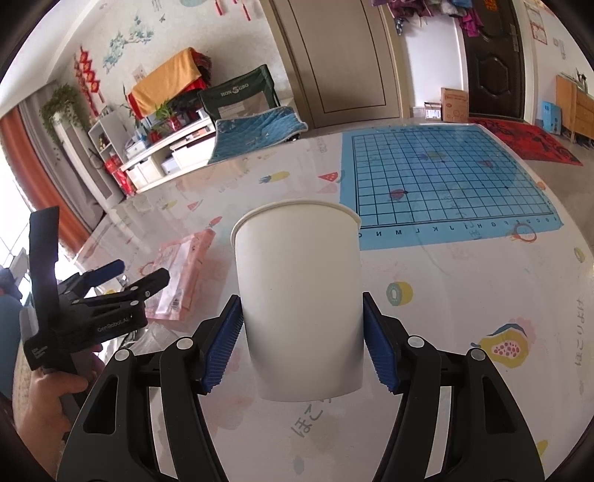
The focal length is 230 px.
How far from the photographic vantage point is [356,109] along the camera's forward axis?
5.416 ft

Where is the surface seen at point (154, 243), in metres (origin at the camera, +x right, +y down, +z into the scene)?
(-0.290, 0.002, 0.389)

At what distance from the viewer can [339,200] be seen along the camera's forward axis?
312 mm

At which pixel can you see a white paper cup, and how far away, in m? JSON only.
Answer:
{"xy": [297, 297], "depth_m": 0.089}

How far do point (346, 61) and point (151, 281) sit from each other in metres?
1.935

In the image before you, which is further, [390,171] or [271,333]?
[390,171]

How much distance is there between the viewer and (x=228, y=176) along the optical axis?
484mm

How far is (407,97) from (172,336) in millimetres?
2098

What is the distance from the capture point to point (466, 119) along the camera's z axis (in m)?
1.290

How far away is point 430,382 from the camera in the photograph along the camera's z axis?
0.052 m

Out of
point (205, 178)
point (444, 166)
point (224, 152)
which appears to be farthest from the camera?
point (224, 152)

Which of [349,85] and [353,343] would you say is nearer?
[353,343]

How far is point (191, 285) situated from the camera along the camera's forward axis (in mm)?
244

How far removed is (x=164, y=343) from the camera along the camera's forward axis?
0.224m

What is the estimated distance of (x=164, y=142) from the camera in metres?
1.665

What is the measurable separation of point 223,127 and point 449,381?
125.5 centimetres

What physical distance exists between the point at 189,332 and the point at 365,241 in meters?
0.229

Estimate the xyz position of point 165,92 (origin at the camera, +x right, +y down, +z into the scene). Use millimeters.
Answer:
(-1139, -1262, 1356)
